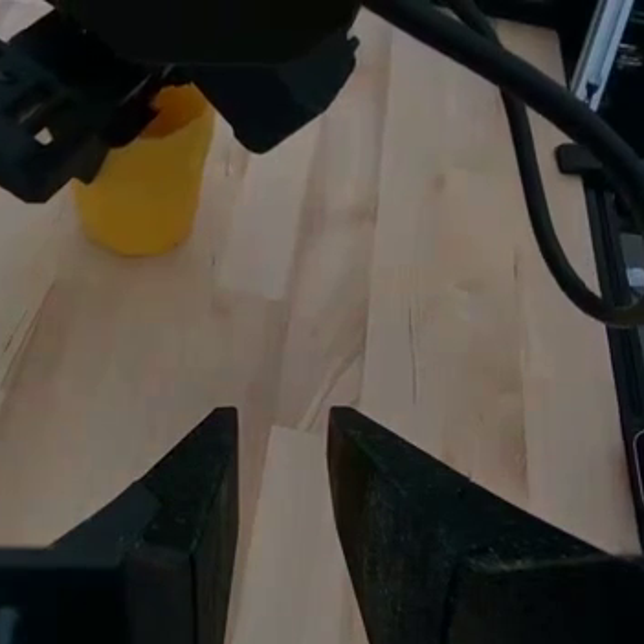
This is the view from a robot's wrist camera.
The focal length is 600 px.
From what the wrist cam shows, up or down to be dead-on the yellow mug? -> In the wrist camera frame, the gripper points at the yellow mug by going up.
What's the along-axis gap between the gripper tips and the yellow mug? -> The forward distance from the fingertips along the tool axis to the yellow mug is 22.6cm.
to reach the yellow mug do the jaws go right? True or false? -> false
